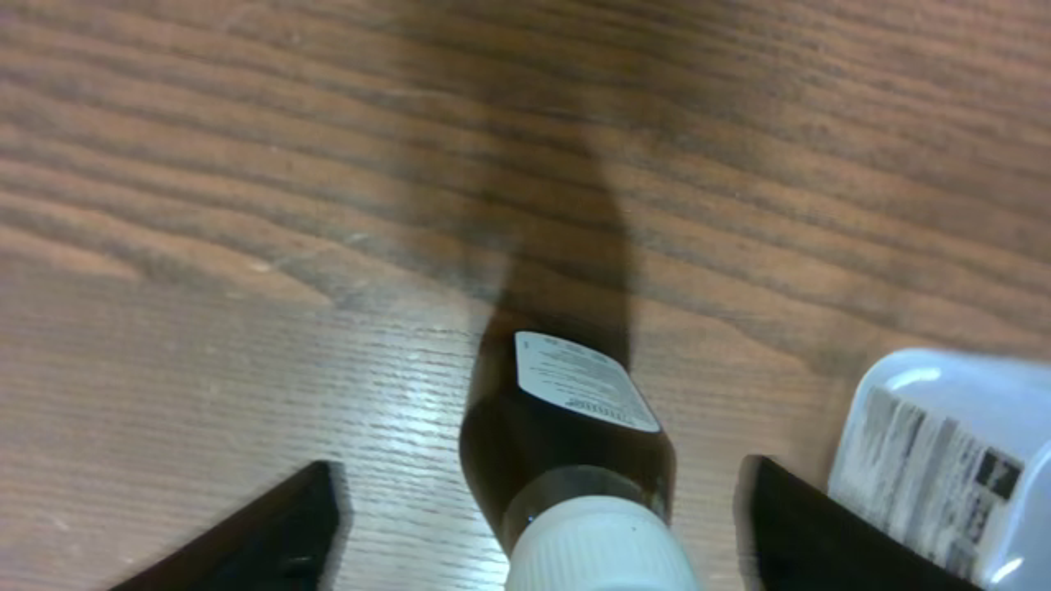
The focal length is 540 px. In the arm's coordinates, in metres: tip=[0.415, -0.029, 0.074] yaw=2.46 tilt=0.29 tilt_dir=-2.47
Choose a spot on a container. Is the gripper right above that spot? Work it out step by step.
Container: pixel (940, 476)
Going straight down, the gripper lands at: (524, 485)
Error right in the image ≈ 0.114 m
Error up in the image ≈ -0.022 m
Image right, in the arm's axes = (cos(yaw), sin(yaw)) = (cos(2.46), sin(2.46)) = (-0.777, 0.630)
Image up, in the arm's axes = (-sin(yaw), cos(yaw)) = (-0.630, -0.777)
Move = error right × image right + error up × image up = 0.114 × (-0.777, 0.630) + (-0.022) × (-0.630, -0.777) = (-0.075, 0.089) m
Target = tip + move = (0.415, -0.029) + (-0.075, 0.089) = (0.340, 0.060) m
Distance to move = √((-0.075)² + 0.089²) = 0.116 m
Lined up (within 0.02 m)? 0.116 ≥ 0.02, so no
